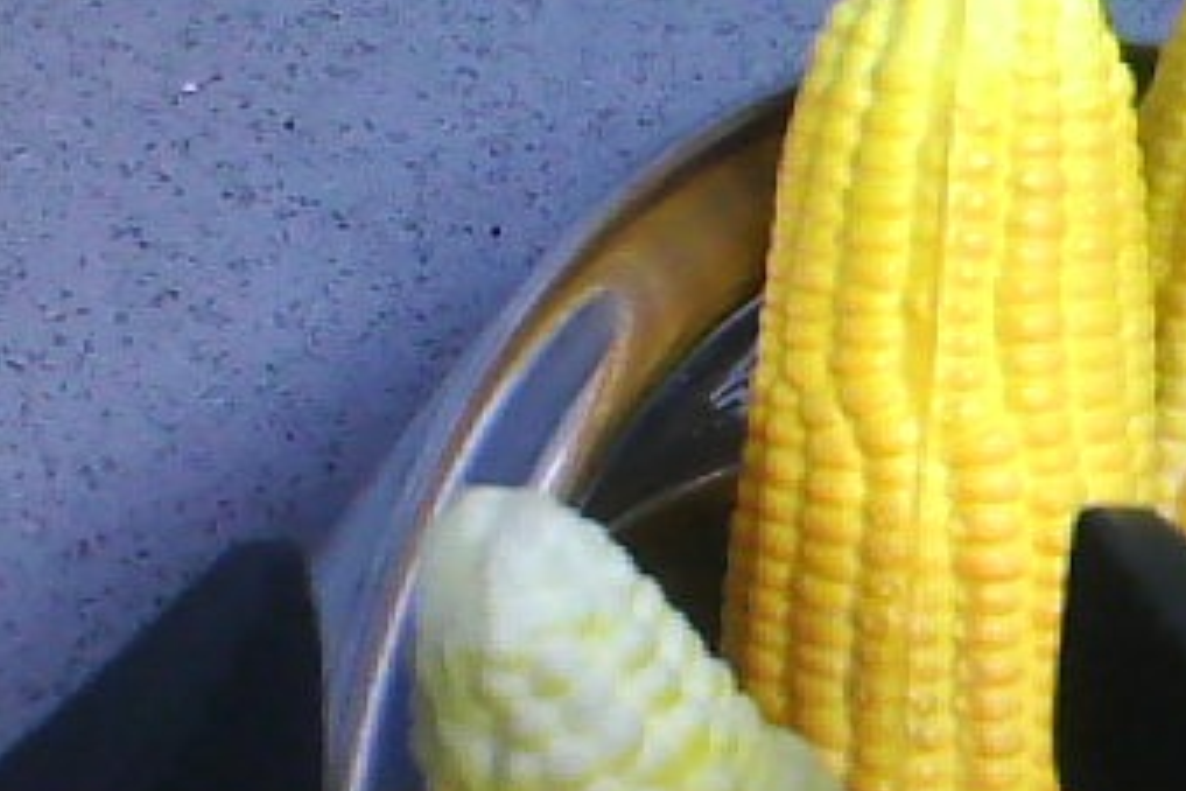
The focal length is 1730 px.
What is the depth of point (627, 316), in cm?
19.7
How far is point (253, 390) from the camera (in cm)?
32.1
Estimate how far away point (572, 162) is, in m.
0.378
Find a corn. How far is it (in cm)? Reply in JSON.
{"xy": [956, 330], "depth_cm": 18.8}
